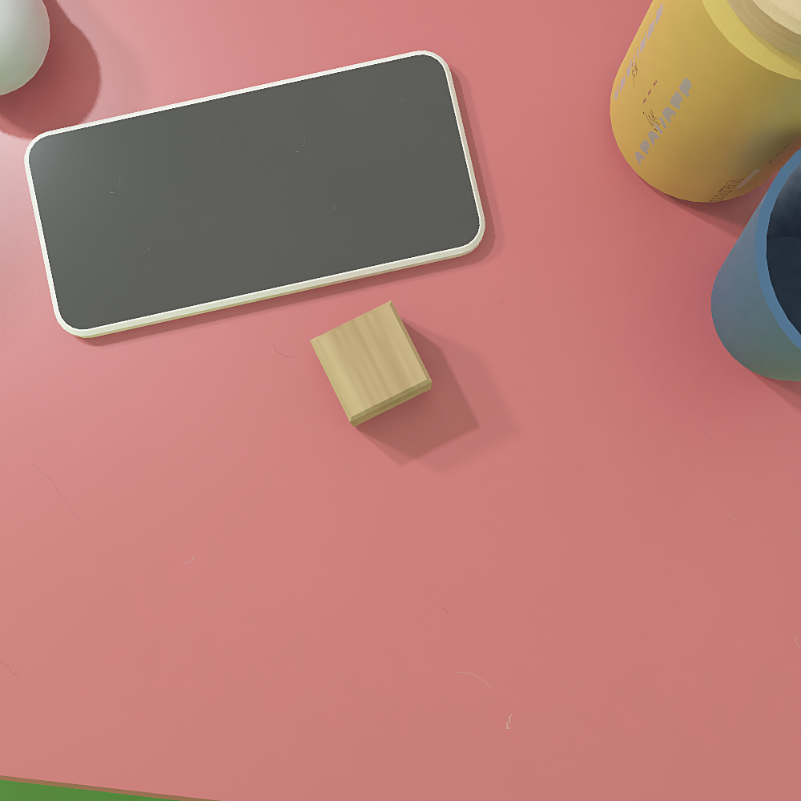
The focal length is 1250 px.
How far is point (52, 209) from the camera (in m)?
0.430
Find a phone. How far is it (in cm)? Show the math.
Position in the image: (254, 194)
Opposite edges: (40, 241), (467, 147)
Size in the image = √((467 − 40)² + (241 − 147)²) = 437 px
True size ≈ 15.0 cm
Distance from the camera = focal length × true size ÷ size in the image = 1250 × 15.0 ÷ 437 = 42.9 cm
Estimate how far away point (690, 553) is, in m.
0.428
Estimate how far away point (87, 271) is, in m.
0.428
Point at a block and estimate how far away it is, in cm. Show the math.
Position in the image: (372, 364)
Opposite edges: (350, 320), (393, 406)
Size in the image = √((393 − 350)² + (406 − 320)²) = 96 px
True size ≈ 3.1 cm
Distance from the camera = focal length × true size ÷ size in the image = 1250 × 3.1 ÷ 96 = 40.4 cm
